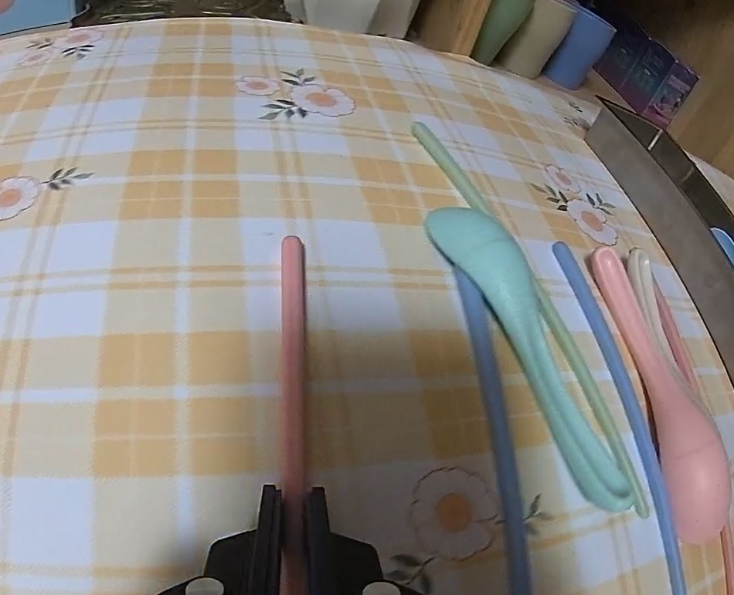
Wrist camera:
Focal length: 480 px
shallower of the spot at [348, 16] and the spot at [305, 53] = The spot at [305, 53]
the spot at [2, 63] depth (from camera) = 23.5 cm
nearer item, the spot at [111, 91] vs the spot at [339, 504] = The spot at [339, 504]
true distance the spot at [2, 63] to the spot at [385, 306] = 31.9 cm
